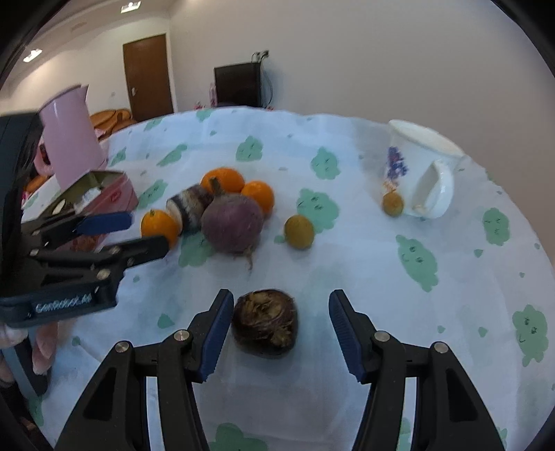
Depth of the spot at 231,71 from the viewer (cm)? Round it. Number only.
148
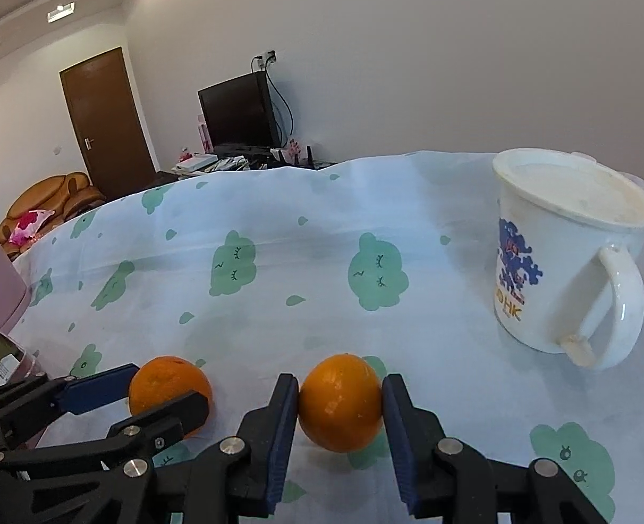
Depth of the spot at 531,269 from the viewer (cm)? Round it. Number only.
14
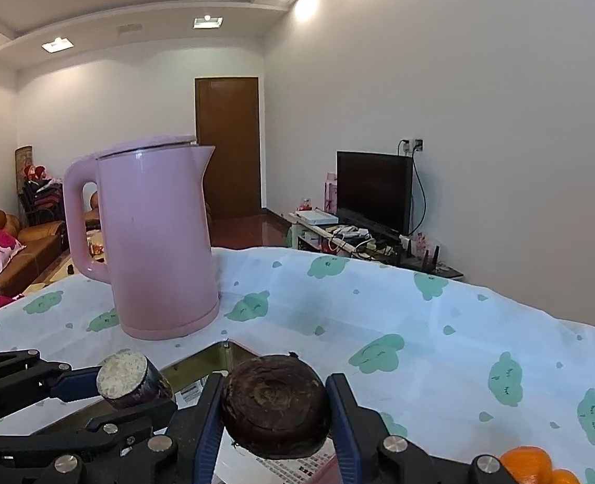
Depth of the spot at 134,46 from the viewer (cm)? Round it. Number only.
338
